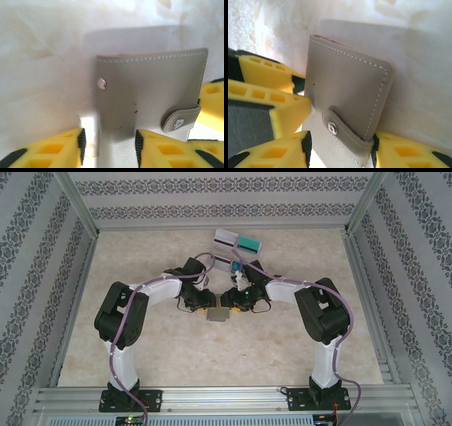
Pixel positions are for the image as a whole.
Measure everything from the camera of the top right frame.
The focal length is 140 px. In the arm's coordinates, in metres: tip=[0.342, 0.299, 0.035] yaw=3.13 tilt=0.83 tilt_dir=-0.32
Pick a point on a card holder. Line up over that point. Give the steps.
Card holder: pixel (347, 84)
Where the gripper would land: (341, 137)
Error right in the image ≈ 0.002 m
Error up in the image ≈ 0.037 m
Image right, in the arm's axes = (cos(yaw), sin(yaw)) = (cos(3.13), sin(3.13)) = (-1.000, 0.012)
Image up, in the arm's axes = (-sin(yaw), cos(yaw)) = (-0.012, -1.000)
Move = error right · image right + error up · image up = 0.002 · (-1.000, 0.012) + 0.037 · (-0.012, -1.000) = (-0.002, -0.037) m
Target = tip + move = (0.342, 0.299) + (-0.002, -0.037) = (0.340, 0.262) m
Distance to move = √((-0.002)² + (-0.037)²) = 0.037 m
Lined up before the move (within 0.02 m)? 0.037 ≥ 0.02, so no
